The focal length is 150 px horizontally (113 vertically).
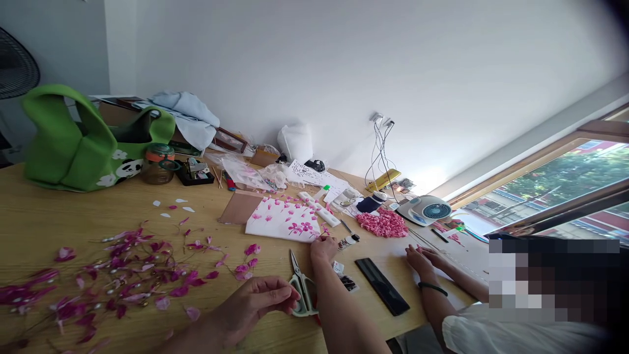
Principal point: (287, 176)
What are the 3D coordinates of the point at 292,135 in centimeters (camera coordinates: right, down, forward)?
(3.9, -39.4, 112.4)

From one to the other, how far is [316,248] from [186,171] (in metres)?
0.553

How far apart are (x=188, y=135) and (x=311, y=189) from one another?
684mm

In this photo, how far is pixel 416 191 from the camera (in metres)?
2.127

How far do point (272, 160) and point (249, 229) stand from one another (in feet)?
1.847

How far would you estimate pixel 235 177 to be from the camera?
0.581 m

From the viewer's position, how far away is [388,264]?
566mm

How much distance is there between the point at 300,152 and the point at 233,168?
0.649 m

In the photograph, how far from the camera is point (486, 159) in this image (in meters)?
2.417

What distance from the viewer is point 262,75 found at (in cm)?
177.0

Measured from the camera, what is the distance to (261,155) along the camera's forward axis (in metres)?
0.899

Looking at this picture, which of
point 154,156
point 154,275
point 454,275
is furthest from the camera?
point 454,275

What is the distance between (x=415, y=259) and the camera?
1.996 ft

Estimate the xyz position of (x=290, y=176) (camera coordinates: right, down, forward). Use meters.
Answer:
(0.021, 0.003, 0.879)

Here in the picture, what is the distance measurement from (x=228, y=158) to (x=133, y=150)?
42.8 cm

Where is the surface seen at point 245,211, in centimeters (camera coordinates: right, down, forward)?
(-11.8, 13.2, 43.6)

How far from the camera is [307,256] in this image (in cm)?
45.2

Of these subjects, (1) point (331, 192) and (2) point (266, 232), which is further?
(1) point (331, 192)

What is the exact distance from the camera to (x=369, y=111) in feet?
4.391

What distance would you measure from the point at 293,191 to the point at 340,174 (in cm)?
93.9

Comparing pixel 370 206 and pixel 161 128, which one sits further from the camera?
pixel 370 206

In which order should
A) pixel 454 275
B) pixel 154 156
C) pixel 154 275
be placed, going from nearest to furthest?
pixel 154 275, pixel 154 156, pixel 454 275

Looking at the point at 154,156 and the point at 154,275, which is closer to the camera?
the point at 154,275
